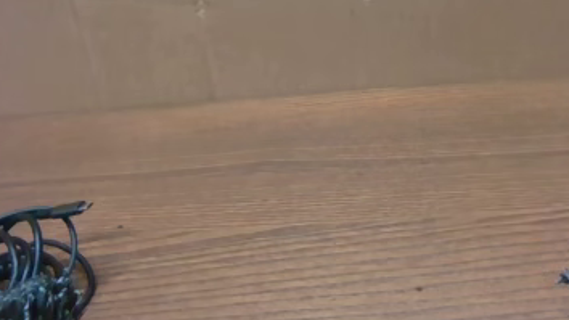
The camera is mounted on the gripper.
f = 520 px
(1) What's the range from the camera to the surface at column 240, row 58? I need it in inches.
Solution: That's 25 inches.
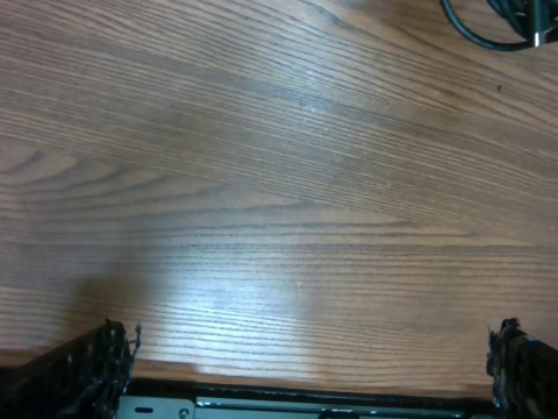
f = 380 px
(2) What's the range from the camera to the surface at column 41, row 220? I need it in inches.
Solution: That's 13 inches.
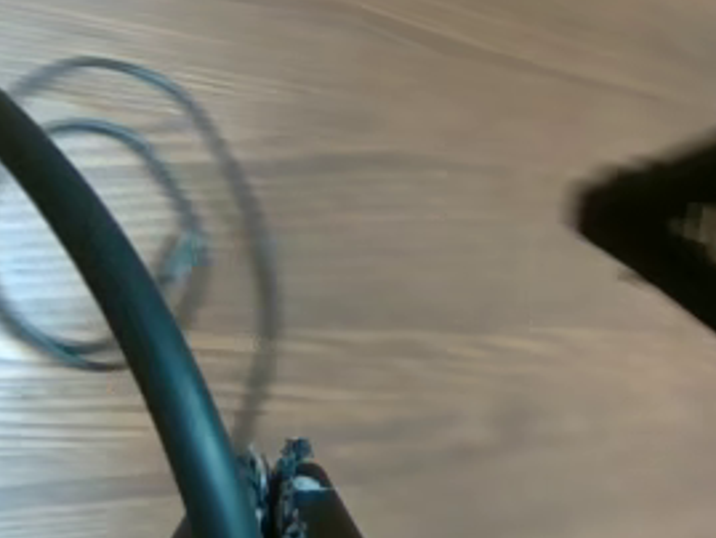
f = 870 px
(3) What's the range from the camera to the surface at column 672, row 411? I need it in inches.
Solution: That's 28 inches.
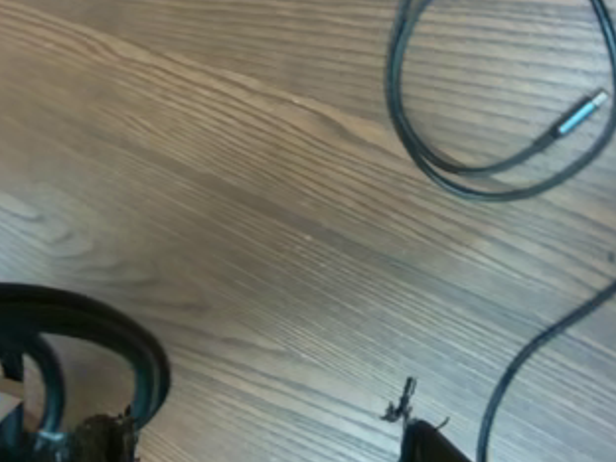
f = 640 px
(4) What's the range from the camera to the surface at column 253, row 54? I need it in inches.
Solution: That's 17 inches.
